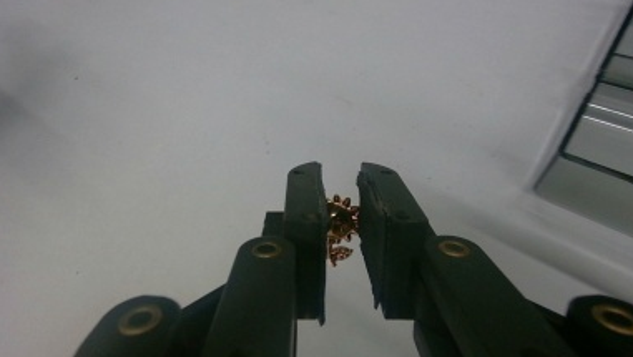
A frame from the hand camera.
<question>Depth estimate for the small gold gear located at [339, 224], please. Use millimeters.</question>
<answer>Approximately 105 millimeters</answer>
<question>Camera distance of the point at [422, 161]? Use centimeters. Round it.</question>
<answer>Approximately 17 centimeters</answer>
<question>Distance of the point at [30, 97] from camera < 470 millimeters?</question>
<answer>Yes</answer>
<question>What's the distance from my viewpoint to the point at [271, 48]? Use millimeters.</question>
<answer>Approximately 224 millimeters</answer>
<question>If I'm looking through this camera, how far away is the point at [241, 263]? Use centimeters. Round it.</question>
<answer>Approximately 7 centimeters</answer>
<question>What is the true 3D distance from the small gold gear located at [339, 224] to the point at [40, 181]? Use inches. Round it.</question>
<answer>Approximately 9 inches</answer>
